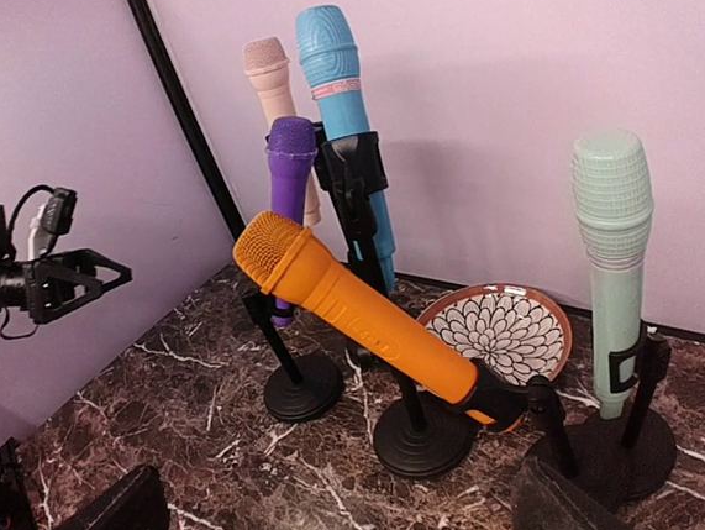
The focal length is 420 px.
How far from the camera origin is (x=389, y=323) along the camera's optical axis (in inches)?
10.28

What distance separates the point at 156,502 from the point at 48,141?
0.832 metres

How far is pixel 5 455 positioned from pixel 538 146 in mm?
1047

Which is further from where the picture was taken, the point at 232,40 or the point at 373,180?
the point at 232,40

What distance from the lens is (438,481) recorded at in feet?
1.280

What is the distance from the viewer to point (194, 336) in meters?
0.745

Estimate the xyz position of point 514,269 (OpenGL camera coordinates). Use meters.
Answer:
(0.234, -0.006, -0.583)

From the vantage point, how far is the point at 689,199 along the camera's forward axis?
0.360 m

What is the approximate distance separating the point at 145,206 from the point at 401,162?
1.861 ft

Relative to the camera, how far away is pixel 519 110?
0.443 meters

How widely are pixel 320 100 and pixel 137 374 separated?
633 mm

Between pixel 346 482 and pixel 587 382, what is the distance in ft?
0.972

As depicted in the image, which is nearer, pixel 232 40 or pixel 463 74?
pixel 463 74

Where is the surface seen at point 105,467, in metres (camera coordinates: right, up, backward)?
(-0.374, -0.305, -0.515)

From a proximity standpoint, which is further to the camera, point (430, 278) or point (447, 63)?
point (430, 278)

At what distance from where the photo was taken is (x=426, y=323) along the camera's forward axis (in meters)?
0.556

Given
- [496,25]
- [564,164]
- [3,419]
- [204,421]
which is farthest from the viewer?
[3,419]

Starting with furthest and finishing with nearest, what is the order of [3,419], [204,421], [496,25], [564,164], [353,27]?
1. [3,419]
2. [204,421]
3. [353,27]
4. [564,164]
5. [496,25]

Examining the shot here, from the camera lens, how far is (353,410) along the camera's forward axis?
19.81 inches

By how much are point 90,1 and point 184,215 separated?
0.536 meters

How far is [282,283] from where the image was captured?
24.5 centimetres

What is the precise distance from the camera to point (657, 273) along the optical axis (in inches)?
17.04

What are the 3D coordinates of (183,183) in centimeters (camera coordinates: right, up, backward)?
(-38.2, 18.7, -89.6)
